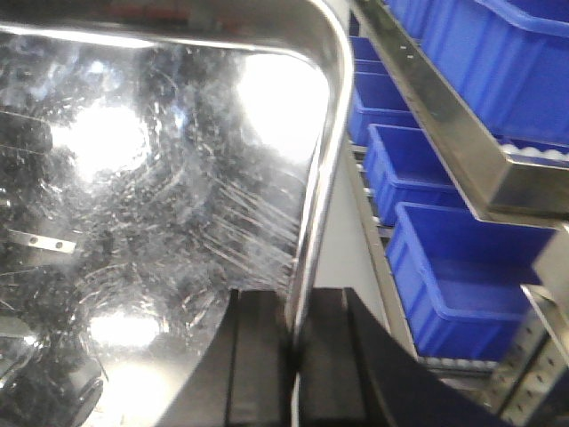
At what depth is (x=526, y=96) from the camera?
1.912 ft

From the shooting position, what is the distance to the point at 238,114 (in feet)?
0.538

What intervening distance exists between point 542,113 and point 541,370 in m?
0.354

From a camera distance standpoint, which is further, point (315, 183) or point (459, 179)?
point (459, 179)

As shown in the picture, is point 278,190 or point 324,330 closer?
point 324,330

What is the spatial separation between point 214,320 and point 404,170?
4.414 ft

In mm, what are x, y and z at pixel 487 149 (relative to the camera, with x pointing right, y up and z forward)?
(267, 66, 582)

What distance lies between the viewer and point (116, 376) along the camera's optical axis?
0.163m

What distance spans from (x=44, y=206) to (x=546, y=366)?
25.82 inches

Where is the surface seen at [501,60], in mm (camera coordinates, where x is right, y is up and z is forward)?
(282, 179, 575)

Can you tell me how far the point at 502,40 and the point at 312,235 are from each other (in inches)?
22.10

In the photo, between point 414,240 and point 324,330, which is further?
point 414,240

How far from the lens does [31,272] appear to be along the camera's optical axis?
170 millimetres

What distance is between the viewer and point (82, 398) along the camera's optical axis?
167 mm

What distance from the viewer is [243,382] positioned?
81 mm

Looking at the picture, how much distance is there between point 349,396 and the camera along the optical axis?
80 millimetres

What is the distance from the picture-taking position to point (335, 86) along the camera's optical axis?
0.143 metres

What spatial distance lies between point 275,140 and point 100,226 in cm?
7.4

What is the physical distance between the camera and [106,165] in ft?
0.555

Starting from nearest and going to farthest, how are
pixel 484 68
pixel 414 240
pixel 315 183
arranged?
pixel 315 183 → pixel 484 68 → pixel 414 240

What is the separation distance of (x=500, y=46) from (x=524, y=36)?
0.030 metres

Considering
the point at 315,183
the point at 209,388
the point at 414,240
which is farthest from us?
the point at 414,240

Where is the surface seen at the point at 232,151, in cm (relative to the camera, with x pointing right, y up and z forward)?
(-1.9, 1.8, 16.4)
